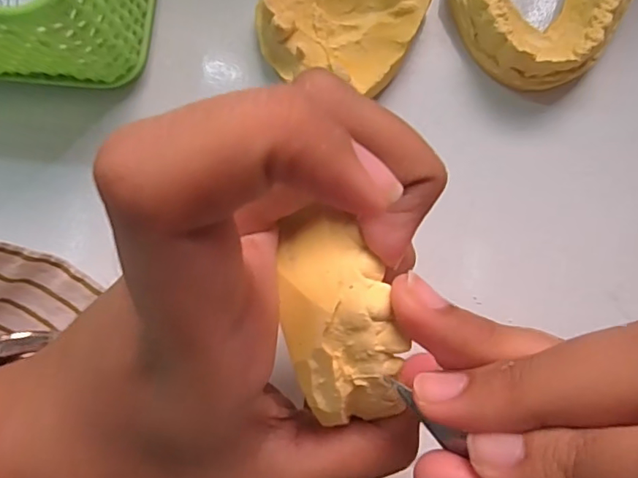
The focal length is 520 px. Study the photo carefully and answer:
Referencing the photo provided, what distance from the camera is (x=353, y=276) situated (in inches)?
4.29

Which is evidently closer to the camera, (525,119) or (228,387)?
(228,387)

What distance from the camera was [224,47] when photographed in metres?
0.214

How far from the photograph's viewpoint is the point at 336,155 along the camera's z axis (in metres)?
0.069

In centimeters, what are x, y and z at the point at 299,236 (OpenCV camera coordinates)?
(-0.4, 0.0, 11.2)

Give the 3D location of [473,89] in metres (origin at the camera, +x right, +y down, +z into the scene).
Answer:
(0.063, -0.061, 0.208)

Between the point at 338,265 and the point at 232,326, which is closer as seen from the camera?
the point at 232,326

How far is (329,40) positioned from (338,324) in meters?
0.137

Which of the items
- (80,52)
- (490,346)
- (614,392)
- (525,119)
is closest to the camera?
(614,392)

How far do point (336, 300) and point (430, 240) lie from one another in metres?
0.106

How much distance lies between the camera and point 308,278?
0.357 ft

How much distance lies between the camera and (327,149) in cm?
6.8

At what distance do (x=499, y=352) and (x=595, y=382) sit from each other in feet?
0.067

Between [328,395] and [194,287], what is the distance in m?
0.047

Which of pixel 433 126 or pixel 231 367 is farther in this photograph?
pixel 433 126

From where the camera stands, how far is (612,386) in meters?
0.082

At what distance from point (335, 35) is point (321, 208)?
4.73 inches

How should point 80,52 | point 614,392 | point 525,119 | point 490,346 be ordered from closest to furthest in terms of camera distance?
point 614,392 → point 490,346 → point 80,52 → point 525,119

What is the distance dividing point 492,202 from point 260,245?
0.135 meters

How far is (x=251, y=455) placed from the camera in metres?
0.117

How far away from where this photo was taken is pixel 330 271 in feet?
0.358

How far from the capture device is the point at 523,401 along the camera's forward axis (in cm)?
9.0

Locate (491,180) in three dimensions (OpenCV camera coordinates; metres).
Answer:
(0.071, -0.024, 0.208)
